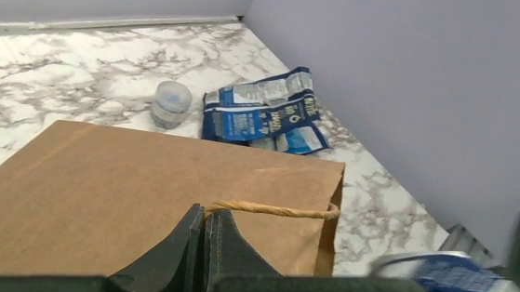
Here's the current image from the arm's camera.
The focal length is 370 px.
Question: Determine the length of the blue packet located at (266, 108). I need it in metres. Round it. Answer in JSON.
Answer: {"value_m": 0.20}

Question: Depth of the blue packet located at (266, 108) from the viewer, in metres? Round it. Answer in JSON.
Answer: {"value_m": 0.63}

